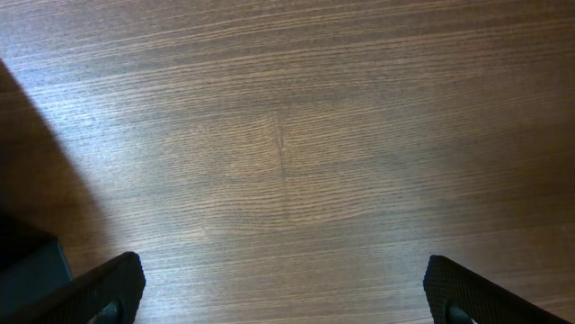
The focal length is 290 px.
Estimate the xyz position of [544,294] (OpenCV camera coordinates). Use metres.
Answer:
(0.251, 0.129, 0.279)

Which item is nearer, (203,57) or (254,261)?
(203,57)

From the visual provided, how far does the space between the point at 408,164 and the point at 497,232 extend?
0.110 m

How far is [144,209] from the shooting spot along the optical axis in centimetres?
25.1

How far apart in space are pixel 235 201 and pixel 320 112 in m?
0.103

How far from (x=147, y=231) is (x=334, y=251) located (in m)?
0.168

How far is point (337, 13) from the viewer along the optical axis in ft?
0.713

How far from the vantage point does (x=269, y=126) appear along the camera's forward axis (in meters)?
0.236

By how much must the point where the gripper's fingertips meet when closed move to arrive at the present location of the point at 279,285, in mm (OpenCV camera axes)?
(-4, 81, 177)

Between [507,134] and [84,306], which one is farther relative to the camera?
[507,134]

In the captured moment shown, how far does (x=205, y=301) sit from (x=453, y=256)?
0.235m

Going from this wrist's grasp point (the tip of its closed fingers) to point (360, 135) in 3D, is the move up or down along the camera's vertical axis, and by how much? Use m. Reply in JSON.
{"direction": "up", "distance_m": 0.056}

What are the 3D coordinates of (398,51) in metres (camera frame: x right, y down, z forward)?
(0.088, -0.084, 0.224)

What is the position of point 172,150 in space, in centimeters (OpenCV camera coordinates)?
(-9.3, -0.8, 23.9)

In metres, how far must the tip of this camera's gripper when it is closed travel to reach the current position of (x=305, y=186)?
0.156

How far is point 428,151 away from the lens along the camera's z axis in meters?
0.244

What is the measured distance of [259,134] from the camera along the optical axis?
0.780 feet

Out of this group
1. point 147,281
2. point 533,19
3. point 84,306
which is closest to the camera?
point 84,306

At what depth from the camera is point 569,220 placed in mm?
261

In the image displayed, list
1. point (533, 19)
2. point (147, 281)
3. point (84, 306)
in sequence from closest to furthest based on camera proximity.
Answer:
point (84, 306) → point (533, 19) → point (147, 281)

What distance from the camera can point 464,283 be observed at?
7.5 cm

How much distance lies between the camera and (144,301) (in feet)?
0.897

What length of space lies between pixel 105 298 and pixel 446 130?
0.251 m

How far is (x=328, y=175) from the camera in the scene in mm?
247

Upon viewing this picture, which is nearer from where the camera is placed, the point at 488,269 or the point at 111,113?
the point at 111,113

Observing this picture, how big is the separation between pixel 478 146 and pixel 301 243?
0.172 metres

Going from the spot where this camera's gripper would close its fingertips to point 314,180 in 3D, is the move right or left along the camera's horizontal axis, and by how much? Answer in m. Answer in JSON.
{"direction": "right", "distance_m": 0.025}
